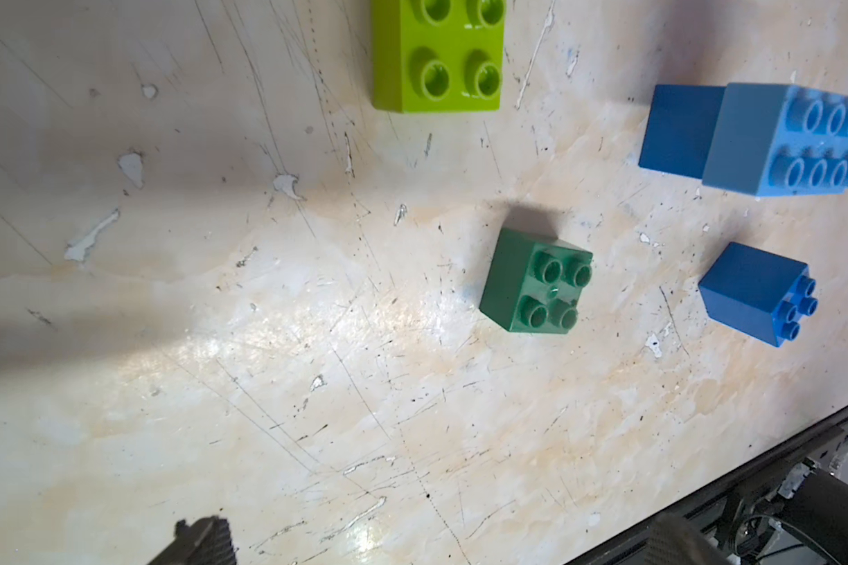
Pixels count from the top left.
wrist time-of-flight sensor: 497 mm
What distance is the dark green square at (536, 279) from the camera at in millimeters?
162 mm.
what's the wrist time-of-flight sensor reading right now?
497 mm
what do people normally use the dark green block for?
it's a toy brick for clicking together with others to build things.
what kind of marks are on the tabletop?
scratches and chipped spots
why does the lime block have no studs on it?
it does have studs, they're the round bumps facing the camera.
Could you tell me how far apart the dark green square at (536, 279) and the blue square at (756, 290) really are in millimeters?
150 mm.
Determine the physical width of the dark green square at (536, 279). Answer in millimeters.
37 mm.
